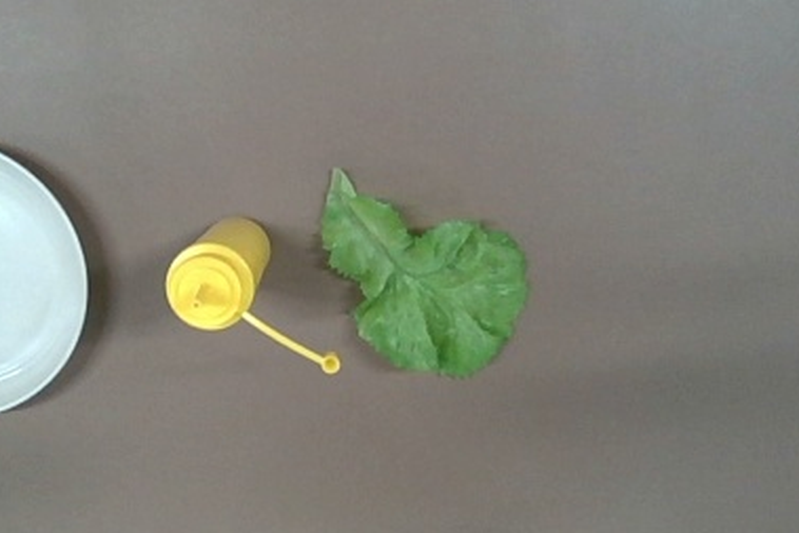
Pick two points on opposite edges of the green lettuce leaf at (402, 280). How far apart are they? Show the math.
True size ~ 14.0 cm
Opposite edges: (328, 252), (513, 323)
Size in the image = sqrt((513 - 328)**2 + (323 - 252)**2) = 198 px
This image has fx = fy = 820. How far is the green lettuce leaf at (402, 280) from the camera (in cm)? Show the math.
Distance = focal length * true size / size in the image = 820 * 14.0 / 198 = 58.0 cm
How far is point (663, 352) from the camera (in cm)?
58.8
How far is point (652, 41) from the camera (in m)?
0.545
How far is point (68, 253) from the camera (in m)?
0.561
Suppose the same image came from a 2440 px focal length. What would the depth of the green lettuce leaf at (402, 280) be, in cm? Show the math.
Distance = focal length * true size / size in the image = 2440 * 14.0 / 198 = 172.5 cm
